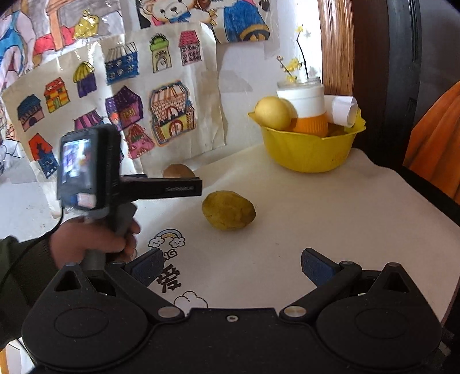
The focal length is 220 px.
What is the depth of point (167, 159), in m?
0.38
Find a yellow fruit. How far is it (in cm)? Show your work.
Pixel: (227, 211)
Endpoints: (202, 210), (254, 210)
Size in the image = 254 − 202 = 52 px
Physical size ≈ 7.0 cm
Depth = focal length × physical size / size in the image = 220 × 7.0 / 52 = 29.6 cm
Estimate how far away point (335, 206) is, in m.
0.31
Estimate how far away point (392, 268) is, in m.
0.07
